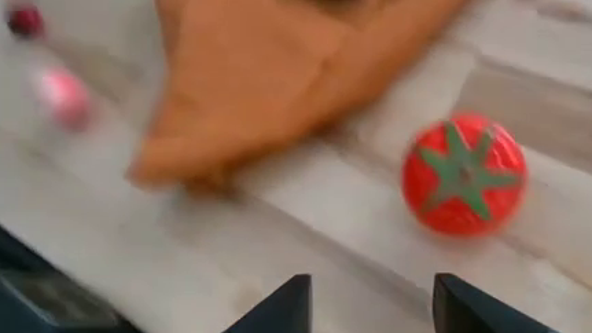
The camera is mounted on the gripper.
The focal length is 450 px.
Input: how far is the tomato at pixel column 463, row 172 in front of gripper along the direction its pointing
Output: 81 millimeters
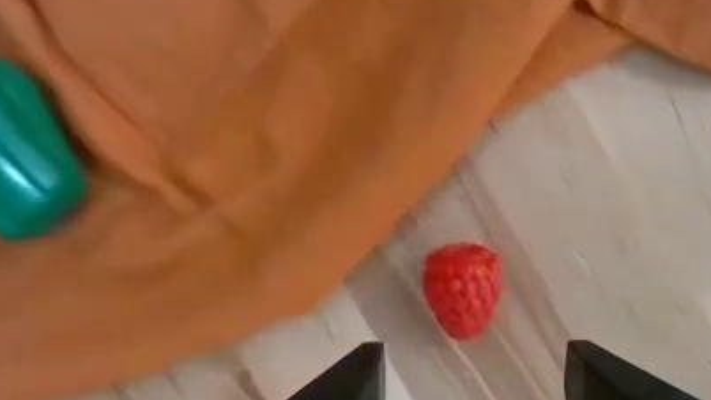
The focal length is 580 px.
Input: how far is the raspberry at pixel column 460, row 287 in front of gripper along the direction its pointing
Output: 49 millimeters
